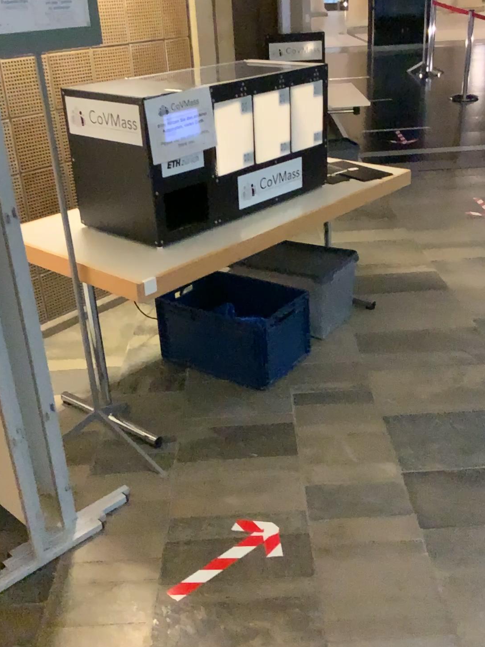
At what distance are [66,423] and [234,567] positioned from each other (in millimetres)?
1026

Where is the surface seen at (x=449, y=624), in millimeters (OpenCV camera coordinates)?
(541, 785, 1883)

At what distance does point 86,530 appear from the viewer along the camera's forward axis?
2273 millimetres

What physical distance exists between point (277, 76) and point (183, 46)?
1.32m

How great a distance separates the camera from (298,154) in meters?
2.94

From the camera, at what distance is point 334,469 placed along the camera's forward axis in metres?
2.50

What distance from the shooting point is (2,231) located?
1.83 meters

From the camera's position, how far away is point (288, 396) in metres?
2.96

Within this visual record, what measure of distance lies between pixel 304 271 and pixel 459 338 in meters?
0.79

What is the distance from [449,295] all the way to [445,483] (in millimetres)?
1586

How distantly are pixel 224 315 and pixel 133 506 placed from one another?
0.98 meters

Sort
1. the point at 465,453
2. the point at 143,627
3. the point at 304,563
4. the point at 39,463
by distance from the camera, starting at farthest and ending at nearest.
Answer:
the point at 465,453 → the point at 39,463 → the point at 304,563 → the point at 143,627

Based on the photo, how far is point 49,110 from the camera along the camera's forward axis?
3.18 metres

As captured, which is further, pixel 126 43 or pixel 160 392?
pixel 126 43

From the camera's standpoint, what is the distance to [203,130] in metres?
2.52

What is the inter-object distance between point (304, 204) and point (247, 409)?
0.87 meters

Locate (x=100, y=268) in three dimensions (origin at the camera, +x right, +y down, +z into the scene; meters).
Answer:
(-0.48, -0.19, 2.43)

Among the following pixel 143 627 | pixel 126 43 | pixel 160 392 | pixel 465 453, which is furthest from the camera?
pixel 126 43

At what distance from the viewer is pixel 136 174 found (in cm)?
243

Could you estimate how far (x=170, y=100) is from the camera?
2.41 m

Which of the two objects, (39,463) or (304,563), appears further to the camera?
(39,463)

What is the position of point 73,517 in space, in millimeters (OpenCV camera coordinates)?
(-532, 608, 2300)

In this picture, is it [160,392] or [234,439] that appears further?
[160,392]
